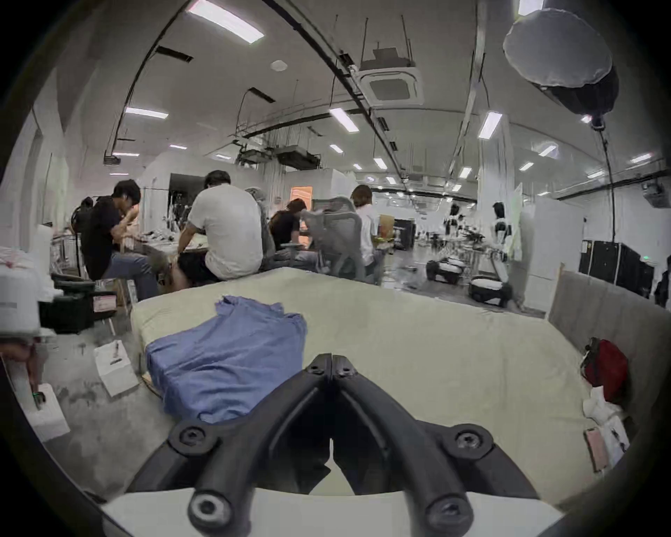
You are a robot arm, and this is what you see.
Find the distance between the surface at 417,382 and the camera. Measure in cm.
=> 43.9
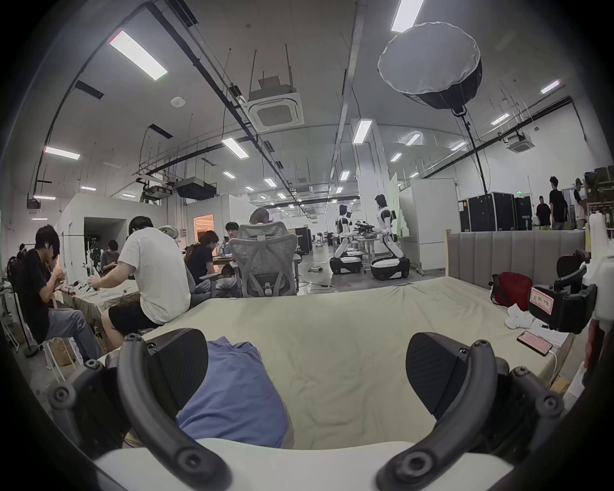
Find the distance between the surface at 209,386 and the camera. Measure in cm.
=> 37.9
